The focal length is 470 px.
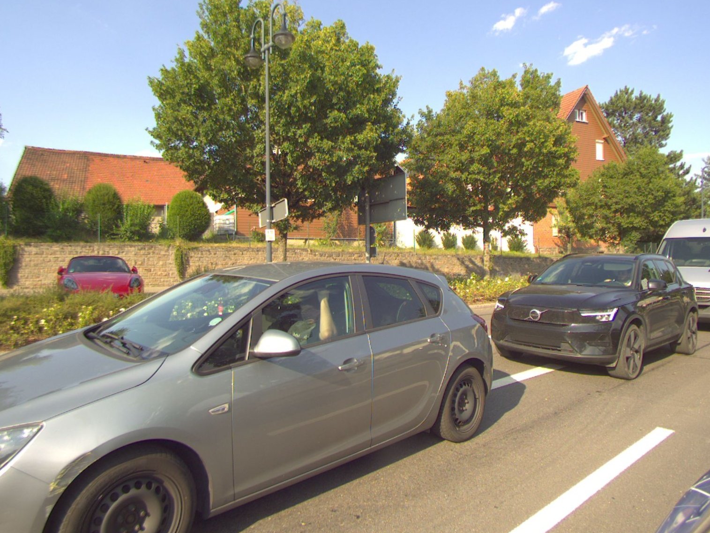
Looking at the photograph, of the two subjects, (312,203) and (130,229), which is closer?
(312,203)

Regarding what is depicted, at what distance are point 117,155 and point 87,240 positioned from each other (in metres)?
24.2

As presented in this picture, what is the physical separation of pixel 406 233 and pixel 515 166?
38.7ft

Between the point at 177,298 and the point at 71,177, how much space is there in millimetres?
39362

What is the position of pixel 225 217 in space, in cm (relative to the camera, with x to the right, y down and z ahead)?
(-717, -260, 2537)

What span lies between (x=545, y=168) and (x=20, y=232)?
21683mm

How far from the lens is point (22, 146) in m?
38.0

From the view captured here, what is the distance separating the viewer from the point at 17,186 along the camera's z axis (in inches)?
753

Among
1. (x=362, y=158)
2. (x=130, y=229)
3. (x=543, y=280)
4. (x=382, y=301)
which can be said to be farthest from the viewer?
(x=130, y=229)

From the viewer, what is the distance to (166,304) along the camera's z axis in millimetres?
3487

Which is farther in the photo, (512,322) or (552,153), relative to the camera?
(552,153)

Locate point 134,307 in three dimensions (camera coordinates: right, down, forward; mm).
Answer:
(-1674, 295, 3449)

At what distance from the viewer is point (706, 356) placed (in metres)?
7.56

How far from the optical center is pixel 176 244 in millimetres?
20735

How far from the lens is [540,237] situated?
35.1m

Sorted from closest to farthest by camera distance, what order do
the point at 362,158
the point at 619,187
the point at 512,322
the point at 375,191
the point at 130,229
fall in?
the point at 512,322, the point at 362,158, the point at 375,191, the point at 130,229, the point at 619,187

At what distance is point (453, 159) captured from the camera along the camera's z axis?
17.1m

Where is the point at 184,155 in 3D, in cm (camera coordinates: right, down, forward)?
(-454, -284, 1213)

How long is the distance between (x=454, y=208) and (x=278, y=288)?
20.4 m

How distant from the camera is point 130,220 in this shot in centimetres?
2083

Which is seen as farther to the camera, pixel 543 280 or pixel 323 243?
pixel 323 243

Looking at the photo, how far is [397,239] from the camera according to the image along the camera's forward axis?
30.3 m

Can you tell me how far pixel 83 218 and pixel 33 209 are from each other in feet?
6.34
